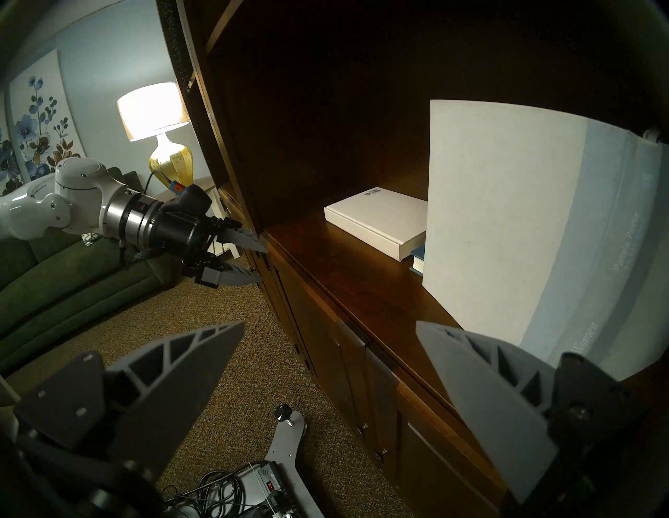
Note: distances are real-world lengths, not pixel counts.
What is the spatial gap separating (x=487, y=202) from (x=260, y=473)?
953mm

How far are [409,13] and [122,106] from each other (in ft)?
6.04

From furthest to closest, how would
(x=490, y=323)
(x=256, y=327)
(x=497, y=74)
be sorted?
(x=256, y=327) → (x=497, y=74) → (x=490, y=323)

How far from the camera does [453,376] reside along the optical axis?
82 mm

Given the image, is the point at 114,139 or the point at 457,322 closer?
the point at 457,322

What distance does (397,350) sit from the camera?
0.28 metres

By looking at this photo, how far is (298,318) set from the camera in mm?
640

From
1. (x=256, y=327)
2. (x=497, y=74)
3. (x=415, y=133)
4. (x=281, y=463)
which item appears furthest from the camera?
(x=256, y=327)

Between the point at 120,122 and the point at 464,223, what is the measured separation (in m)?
2.89

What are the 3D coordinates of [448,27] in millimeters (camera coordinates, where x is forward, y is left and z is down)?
(305, -173, -337)

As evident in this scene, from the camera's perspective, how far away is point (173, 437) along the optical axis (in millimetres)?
62

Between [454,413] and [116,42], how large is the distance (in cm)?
314.3

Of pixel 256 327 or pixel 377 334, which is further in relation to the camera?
pixel 256 327

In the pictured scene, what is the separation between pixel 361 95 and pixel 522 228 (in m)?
0.49

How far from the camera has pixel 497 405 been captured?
6.1 centimetres

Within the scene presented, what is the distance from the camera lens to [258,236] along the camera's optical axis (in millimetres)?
628

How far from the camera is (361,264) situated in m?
0.43

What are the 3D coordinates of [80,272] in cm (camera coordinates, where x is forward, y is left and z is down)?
(144.7, 169.3, 10.4)

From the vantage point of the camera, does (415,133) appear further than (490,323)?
Yes

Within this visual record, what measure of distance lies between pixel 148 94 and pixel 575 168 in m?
1.99

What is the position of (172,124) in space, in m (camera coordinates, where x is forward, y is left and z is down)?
(1.530, 1.044, -0.881)

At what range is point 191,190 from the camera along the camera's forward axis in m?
0.33

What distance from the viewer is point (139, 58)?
176.9 centimetres
